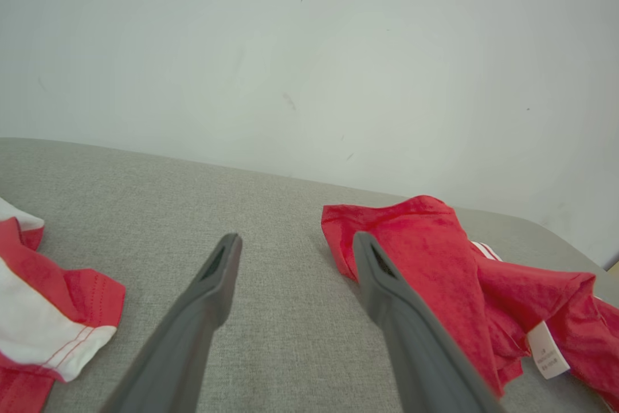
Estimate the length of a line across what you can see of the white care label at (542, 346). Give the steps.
Physical size ≈ 3.5 cm
Endpoints: (532, 329), (558, 375)
Size in pixels = √((558 - 532)² + (375 - 329)²) = 53 px
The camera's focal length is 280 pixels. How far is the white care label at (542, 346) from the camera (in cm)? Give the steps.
Depth = focal length × physical size / size in pixels = 280 × 3.5 / 53 = 18.5 cm
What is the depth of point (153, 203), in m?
0.278
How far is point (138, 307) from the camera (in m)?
0.183
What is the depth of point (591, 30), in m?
0.536
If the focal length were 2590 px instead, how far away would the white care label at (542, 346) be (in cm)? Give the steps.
Depth = focal length × physical size / size in pixels = 2590 × 3.5 / 53 = 171.0 cm
